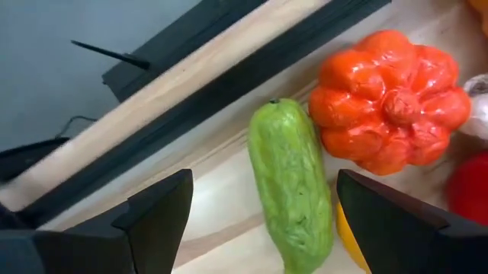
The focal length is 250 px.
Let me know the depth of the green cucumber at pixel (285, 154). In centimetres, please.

around 14 centimetres

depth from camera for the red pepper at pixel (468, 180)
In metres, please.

around 0.15 metres

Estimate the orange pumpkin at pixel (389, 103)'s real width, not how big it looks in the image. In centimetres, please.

around 7 centimetres

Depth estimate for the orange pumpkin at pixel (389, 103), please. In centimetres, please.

around 12 centimetres

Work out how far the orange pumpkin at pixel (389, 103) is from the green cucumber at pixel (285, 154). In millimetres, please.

around 58 millimetres

